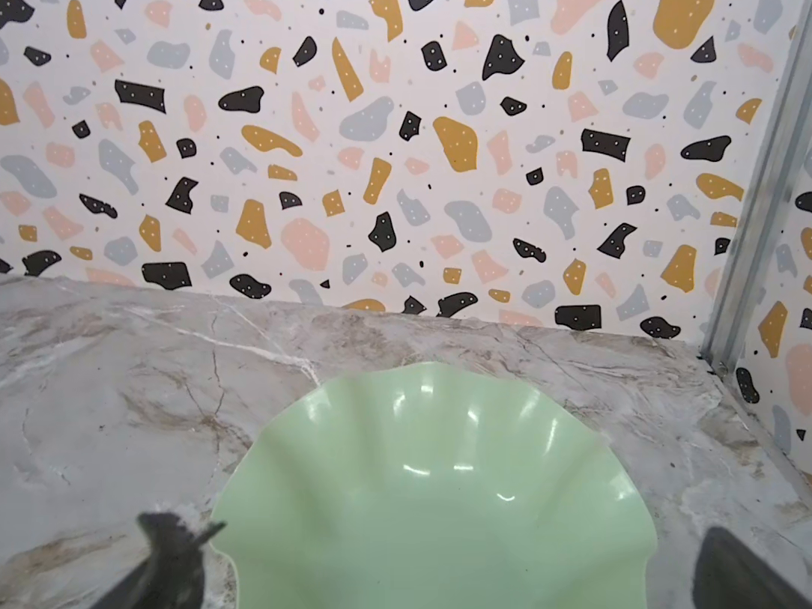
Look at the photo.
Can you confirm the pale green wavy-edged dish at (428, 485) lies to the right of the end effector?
no
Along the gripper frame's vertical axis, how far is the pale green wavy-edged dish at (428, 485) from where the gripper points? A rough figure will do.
down: 19cm
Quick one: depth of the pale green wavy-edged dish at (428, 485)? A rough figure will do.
approx. 34cm
